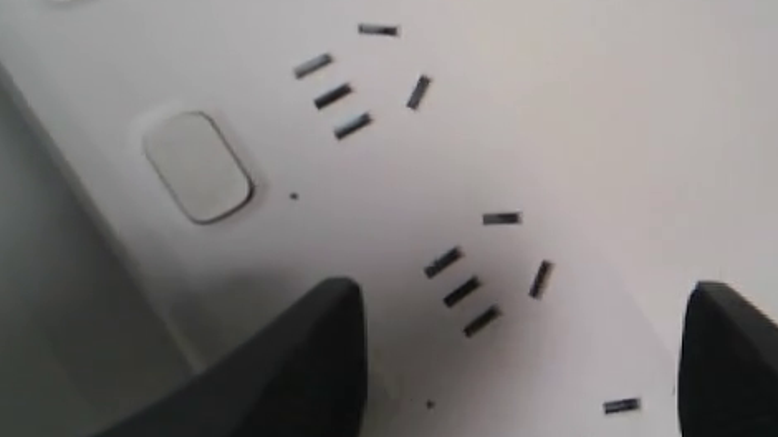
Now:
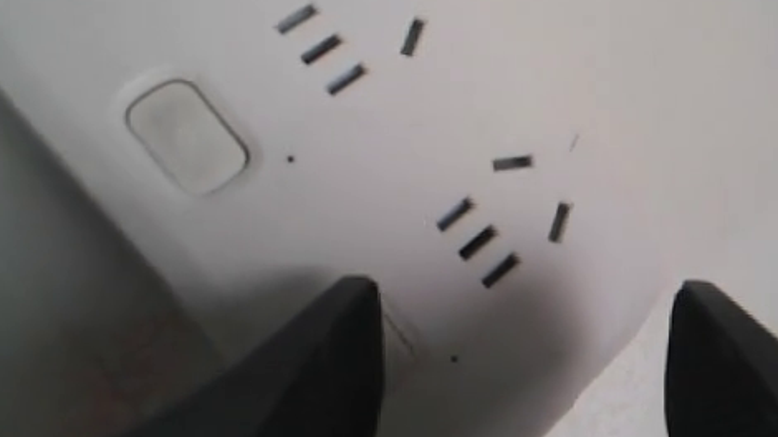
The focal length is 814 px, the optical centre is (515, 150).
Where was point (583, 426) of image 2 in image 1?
out of view
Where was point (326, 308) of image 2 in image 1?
on the gripper
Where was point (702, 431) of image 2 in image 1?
on the gripper
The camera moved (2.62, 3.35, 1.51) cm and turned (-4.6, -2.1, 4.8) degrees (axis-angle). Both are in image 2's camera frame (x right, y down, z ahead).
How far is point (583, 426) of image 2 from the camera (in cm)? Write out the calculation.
Same point in image 1: out of view, so can't triangulate
Depth: about 17.0 cm
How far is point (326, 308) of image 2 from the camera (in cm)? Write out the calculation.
Same point in image 1: it moves with the camera, so can't triangulate
Depth: about 10.3 cm
